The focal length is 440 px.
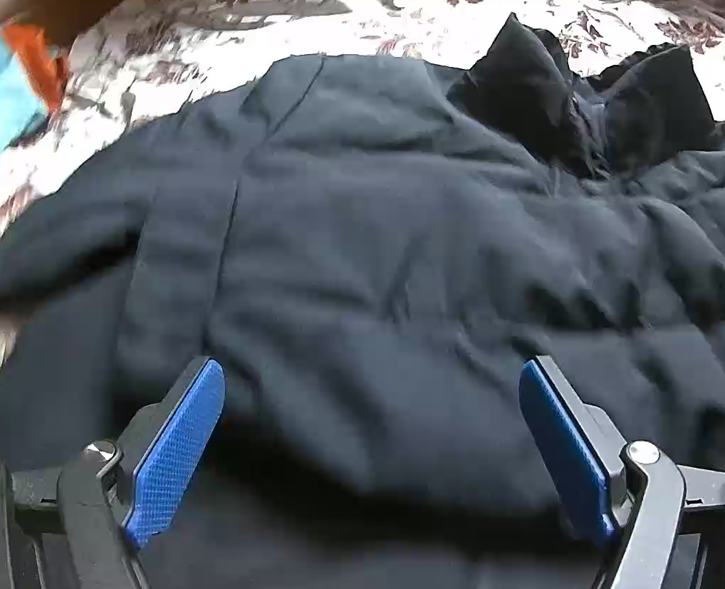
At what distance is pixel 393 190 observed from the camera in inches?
8.01

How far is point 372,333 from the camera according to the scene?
6.34 inches

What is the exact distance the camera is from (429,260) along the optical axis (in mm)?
185

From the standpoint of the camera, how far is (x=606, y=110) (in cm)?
27.9

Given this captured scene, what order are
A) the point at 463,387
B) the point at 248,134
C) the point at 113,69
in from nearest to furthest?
1. the point at 463,387
2. the point at 248,134
3. the point at 113,69

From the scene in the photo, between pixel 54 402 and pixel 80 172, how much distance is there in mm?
174

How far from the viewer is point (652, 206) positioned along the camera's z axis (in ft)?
0.66

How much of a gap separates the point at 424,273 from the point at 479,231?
35mm

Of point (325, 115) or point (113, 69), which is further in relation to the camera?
point (113, 69)

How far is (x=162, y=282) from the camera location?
16.7 centimetres

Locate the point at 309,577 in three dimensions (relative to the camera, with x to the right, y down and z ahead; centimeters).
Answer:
(-1.8, 9.5, 12.3)

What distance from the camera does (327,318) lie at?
0.529ft

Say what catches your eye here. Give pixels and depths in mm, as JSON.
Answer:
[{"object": "large black padded jacket", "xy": [470, 277], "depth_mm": 182}, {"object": "floral bedspread", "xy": [401, 0], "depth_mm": 618}]

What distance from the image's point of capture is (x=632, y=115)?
26.1 centimetres

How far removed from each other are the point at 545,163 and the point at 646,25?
52.8 centimetres

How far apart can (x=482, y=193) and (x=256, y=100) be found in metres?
0.17

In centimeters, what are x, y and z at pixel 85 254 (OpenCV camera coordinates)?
(-13.6, -1.6, 18.3)

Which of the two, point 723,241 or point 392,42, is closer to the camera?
point 723,241
